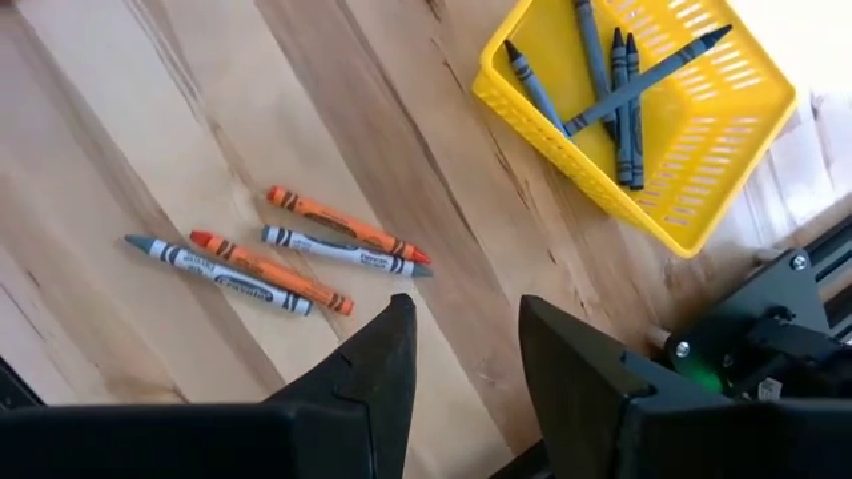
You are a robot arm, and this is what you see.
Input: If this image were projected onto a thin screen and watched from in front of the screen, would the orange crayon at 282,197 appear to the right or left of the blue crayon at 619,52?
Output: left
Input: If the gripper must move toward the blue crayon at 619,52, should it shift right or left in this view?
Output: right
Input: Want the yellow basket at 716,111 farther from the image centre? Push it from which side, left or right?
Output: left
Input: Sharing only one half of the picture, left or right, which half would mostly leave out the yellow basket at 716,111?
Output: left
